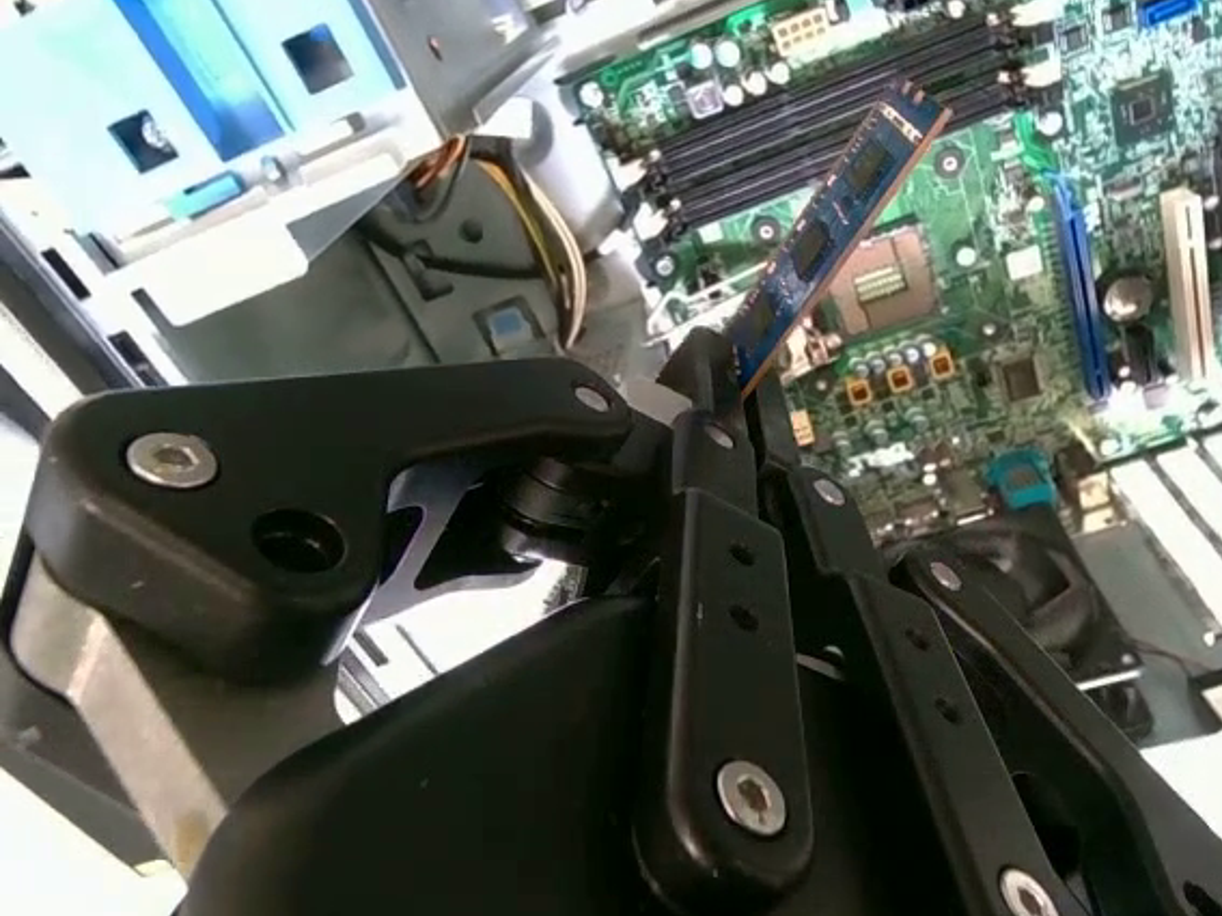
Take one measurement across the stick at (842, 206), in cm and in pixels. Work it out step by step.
True size ≈ 5.2 cm
Edge pixels: (735, 352), (924, 95)
Size in the image = √((924 − 735)² + (352 − 95)²) = 319 px
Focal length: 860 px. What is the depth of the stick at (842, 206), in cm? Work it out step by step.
Depth = focal length × true size ÷ size in the image = 860 × 5.2 ÷ 319 = 14.0 cm
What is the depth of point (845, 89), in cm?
30.9
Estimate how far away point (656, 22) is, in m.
0.312
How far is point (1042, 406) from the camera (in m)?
0.383
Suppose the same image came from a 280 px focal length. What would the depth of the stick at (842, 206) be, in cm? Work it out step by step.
Depth = focal length × true size ÷ size in the image = 280 × 5.2 ÷ 319 = 4.6 cm
